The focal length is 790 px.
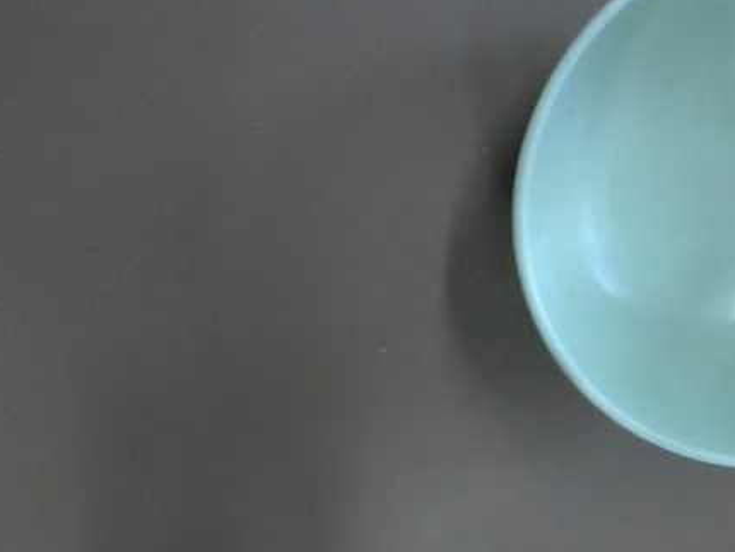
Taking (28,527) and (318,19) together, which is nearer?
(318,19)

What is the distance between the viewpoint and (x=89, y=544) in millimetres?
268

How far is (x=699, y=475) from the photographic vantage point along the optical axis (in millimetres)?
265

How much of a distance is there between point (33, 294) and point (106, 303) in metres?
0.024

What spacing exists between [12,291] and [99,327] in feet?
0.098

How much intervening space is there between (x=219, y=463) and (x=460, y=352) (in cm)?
8.9

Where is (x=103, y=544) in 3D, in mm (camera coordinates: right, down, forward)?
(-90, 92, 268)

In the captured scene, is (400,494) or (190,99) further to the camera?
(400,494)

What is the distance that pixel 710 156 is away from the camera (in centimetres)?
23.8

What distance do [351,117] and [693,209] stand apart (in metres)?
0.108

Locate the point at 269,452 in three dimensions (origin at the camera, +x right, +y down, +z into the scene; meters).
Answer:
(-0.033, 0.059, 0.263)

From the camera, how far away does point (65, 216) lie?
249 mm

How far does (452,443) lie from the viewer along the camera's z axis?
26.3 cm

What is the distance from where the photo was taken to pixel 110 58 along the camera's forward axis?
240 millimetres

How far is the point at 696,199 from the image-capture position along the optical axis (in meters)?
0.241

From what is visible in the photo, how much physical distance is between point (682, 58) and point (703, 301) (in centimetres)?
7.4

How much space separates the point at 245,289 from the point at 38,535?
11.2cm

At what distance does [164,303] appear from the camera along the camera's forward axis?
254 mm

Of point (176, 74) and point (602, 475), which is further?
point (602, 475)

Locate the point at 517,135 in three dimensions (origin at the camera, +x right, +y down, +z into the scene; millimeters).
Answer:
(46, -43, 245)

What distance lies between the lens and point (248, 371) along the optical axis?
0.847ft
